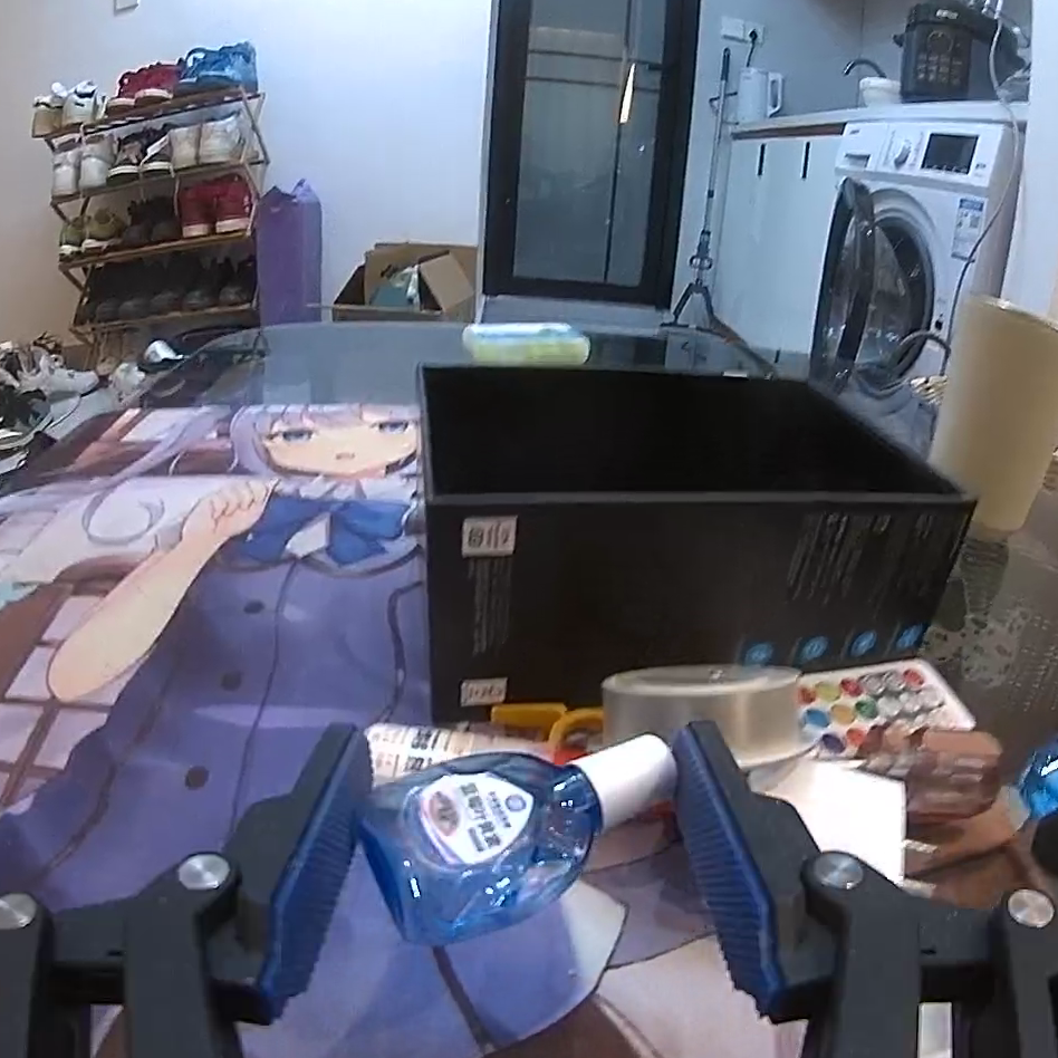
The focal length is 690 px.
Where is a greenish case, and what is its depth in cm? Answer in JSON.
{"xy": [525, 339], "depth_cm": 45.1}
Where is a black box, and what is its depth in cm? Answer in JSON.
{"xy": [696, 532], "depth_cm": 17.6}
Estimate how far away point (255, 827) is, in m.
0.09
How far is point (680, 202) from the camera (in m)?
2.40
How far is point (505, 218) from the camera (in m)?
2.46
